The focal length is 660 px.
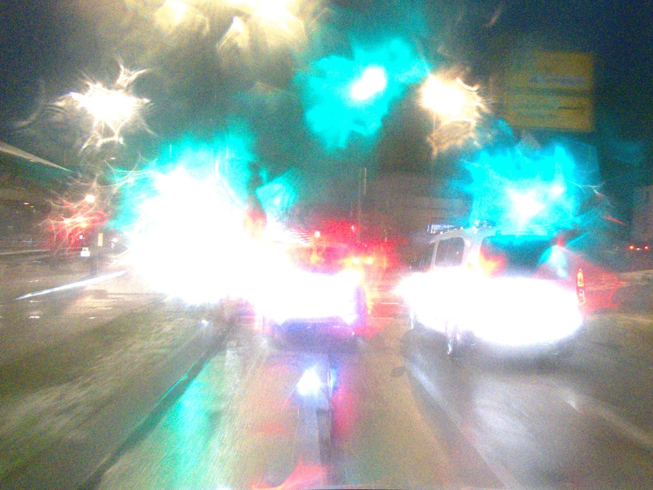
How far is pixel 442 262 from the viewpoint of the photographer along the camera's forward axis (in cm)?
1028

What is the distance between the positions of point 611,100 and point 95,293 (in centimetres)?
4357

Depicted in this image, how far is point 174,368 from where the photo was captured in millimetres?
7718

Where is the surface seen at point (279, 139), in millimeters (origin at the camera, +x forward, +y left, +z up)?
(59350, 4235, 9046)

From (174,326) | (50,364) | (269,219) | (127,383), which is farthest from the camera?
(269,219)

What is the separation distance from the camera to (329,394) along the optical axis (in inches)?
395

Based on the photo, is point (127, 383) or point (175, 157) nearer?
point (127, 383)

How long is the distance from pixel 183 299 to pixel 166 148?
16.0m

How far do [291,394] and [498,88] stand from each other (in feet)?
33.4

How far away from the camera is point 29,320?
13635 mm

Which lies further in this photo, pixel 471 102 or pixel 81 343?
pixel 471 102

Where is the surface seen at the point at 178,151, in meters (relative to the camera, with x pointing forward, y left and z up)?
(32.91, 7.28, 4.42)

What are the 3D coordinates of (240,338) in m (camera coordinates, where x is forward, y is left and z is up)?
(10.19, 1.31, -1.37)

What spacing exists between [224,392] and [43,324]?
727 cm

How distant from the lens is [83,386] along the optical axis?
6682 millimetres

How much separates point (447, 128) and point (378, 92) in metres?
2.00

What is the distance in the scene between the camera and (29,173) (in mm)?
30831

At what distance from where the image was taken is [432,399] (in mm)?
6819

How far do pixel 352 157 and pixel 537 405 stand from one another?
1990 inches

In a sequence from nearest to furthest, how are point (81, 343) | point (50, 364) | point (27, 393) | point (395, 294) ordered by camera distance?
point (27, 393), point (50, 364), point (81, 343), point (395, 294)

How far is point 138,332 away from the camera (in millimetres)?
10526

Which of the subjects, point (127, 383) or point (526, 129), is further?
point (526, 129)

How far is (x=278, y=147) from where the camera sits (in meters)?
58.9
